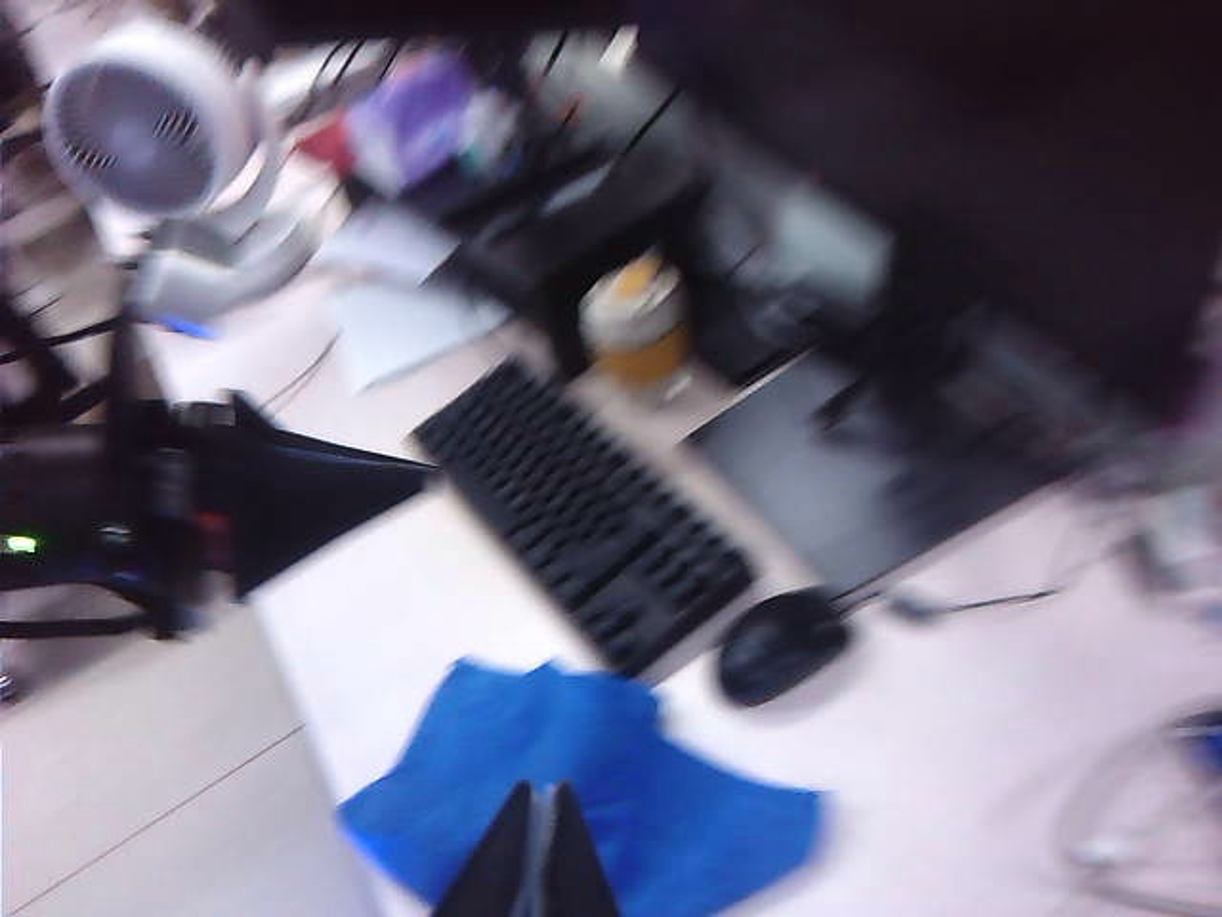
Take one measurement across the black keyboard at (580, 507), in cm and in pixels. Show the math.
Physical size ~ 12.5 cm
Endpoints: (521, 559), (636, 461)
Apparent size = sqrt((636 - 521)**2 + (559 - 461)**2) = 151 px
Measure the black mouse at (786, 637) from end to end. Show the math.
Physical size ~ 9.7 cm
Endpoints: (720, 679), (835, 607)
Apparent size = sqrt((835 - 720)**2 + (679 - 607)**2) = 136 px
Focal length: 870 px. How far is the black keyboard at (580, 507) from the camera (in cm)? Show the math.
Distance from the camera = focal length * physical size / apparent size = 870 * 12.5 / 151 = 72.0 cm
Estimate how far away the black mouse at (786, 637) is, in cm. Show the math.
Distance from the camera = focal length * physical size / apparent size = 870 * 9.7 / 136 = 62.1 cm
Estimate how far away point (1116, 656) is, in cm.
57.8
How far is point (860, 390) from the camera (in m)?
0.74
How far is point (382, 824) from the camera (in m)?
0.57
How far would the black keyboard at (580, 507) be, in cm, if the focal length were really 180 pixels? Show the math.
Distance from the camera = focal length * physical size / apparent size = 180 * 12.5 / 151 = 14.9 cm
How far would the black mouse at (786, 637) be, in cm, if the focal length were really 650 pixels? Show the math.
Distance from the camera = focal length * physical size / apparent size = 650 * 9.7 / 136 = 46.4 cm
